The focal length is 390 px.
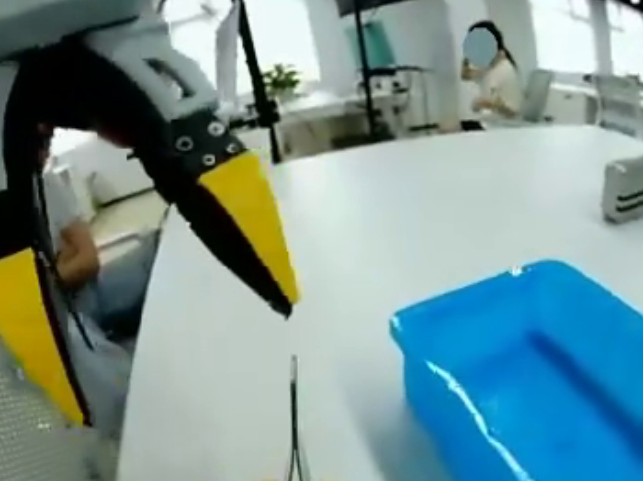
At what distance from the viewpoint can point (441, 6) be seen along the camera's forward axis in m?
3.87

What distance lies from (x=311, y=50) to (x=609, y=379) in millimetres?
4435

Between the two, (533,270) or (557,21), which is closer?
(533,270)

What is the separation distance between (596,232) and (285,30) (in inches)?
168.10

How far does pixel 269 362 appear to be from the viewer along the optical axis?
0.791 feet

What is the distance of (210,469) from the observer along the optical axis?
168 millimetres

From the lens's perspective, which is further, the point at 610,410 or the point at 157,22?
the point at 610,410

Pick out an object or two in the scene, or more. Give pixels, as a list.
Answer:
- tweezers [294,423]

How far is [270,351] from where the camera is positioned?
251 mm

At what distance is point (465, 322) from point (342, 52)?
4.46m

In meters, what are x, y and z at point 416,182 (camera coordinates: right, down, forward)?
(0.133, -0.083, 0.533)

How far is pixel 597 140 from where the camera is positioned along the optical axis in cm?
73.8

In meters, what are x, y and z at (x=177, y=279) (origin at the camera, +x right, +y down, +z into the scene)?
(-0.145, 0.038, 0.372)

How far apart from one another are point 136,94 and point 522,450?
216 millimetres

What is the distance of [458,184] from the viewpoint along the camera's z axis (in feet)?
1.67

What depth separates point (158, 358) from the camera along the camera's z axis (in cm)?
25.9

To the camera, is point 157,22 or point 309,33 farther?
point 309,33

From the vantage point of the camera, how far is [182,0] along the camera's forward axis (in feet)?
11.44
